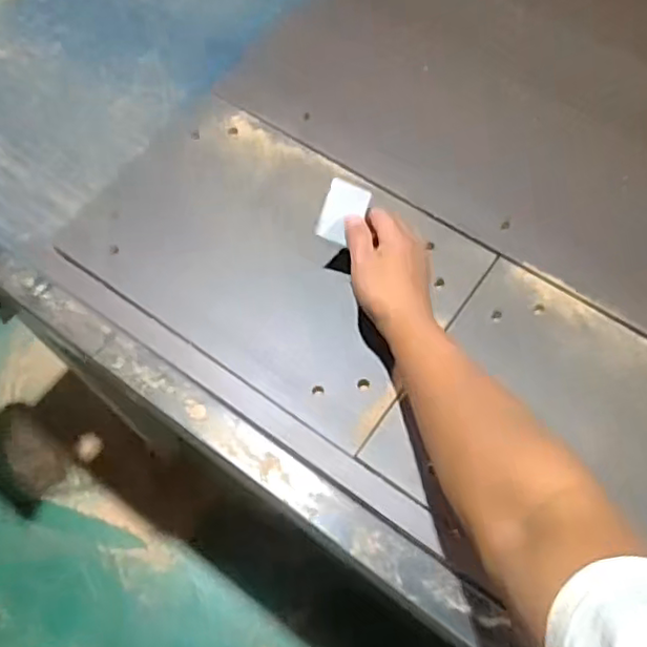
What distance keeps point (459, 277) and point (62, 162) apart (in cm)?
47.7

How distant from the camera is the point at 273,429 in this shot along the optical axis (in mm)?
607

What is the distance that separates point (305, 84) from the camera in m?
0.791

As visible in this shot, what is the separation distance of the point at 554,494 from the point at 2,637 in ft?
4.358

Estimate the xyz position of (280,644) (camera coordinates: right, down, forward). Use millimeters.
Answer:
(-84, 635, 1294)

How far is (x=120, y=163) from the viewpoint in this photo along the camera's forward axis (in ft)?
2.481

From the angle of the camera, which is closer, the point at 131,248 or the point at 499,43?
the point at 131,248

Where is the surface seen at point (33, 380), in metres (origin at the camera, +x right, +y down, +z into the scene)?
(-0.702, 0.138, 1.579)

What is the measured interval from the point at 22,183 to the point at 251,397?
386 mm

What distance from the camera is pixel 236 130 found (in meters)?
0.757

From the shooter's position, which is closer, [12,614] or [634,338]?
[634,338]

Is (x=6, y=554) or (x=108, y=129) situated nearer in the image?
(x=108, y=129)

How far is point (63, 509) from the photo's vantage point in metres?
1.395

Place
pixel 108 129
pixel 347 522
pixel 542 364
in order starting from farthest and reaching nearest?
1. pixel 108 129
2. pixel 542 364
3. pixel 347 522

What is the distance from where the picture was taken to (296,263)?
67.5cm

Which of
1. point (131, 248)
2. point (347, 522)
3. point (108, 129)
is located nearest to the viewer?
point (347, 522)

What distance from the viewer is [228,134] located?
0.755 metres

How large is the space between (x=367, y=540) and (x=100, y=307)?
0.343m

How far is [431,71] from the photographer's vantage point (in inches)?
30.44

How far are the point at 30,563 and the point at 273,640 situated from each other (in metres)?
0.531

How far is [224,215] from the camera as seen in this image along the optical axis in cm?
70.9

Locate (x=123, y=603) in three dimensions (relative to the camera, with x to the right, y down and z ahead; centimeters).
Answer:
(-40.7, 57.0, 133.0)

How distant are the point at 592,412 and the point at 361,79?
1.511 feet
